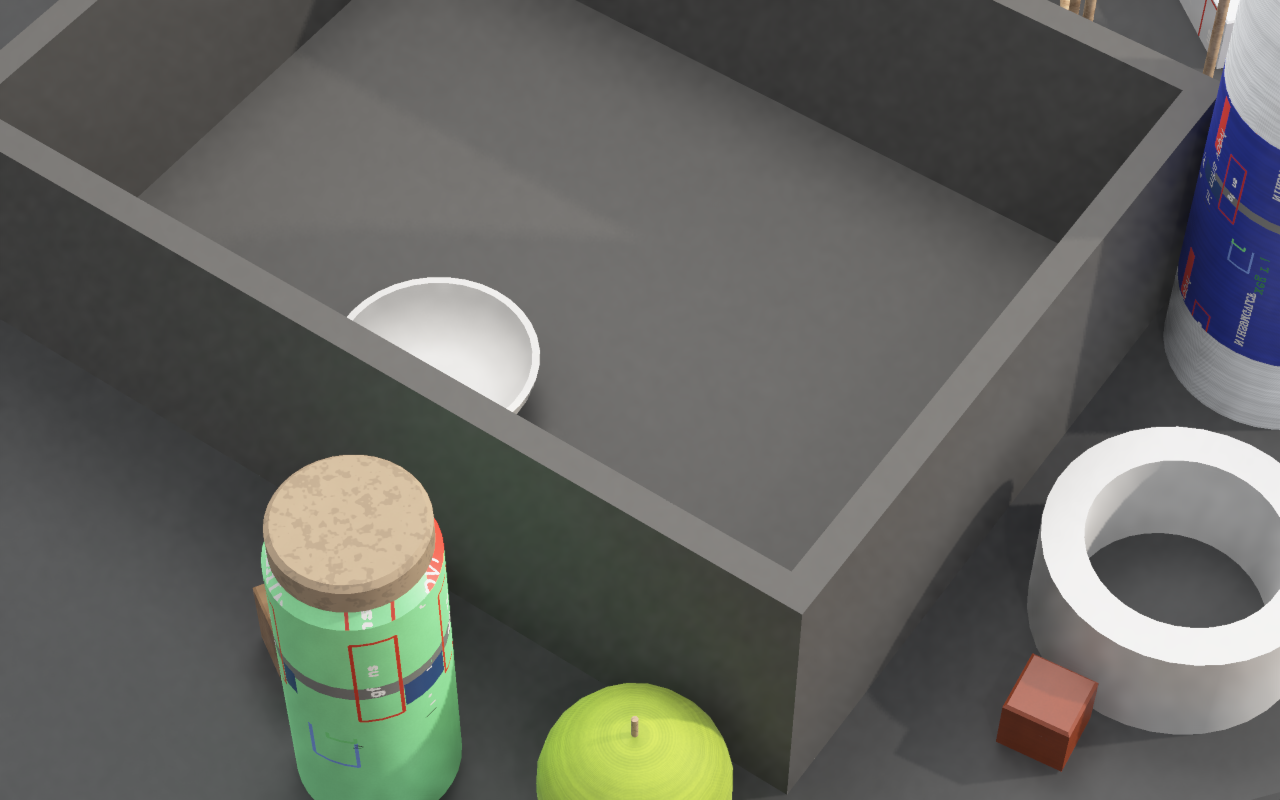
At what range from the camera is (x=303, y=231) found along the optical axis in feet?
4.00

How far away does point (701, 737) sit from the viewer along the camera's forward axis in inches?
39.55

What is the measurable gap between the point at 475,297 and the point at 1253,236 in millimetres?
310

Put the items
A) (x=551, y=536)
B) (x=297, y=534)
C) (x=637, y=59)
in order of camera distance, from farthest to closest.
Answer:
(x=637, y=59) → (x=551, y=536) → (x=297, y=534)

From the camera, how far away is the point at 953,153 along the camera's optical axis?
1.22m

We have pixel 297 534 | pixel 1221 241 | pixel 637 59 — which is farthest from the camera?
pixel 637 59

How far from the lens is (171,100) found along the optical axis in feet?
4.00

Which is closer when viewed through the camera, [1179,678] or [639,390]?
[1179,678]

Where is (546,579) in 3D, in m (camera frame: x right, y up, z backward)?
(-0.034, -0.066, -1.056)

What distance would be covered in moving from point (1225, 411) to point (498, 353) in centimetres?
29.5

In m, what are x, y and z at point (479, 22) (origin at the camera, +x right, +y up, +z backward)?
(-0.072, 0.170, -1.296)

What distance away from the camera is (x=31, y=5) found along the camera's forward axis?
4.286 ft

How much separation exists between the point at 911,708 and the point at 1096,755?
71 mm

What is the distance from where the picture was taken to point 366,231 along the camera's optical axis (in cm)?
122.0

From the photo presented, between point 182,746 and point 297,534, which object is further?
point 182,746

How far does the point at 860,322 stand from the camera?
3.903 feet

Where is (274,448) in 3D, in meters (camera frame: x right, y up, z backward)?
(-0.142, -0.019, -1.120)

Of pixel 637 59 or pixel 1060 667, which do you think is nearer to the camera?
pixel 1060 667

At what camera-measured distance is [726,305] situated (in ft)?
3.92

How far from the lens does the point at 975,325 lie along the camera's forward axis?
1.19 metres

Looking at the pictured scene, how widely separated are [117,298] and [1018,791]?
392 mm

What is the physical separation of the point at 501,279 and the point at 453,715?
24.1cm

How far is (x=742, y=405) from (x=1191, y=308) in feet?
0.60
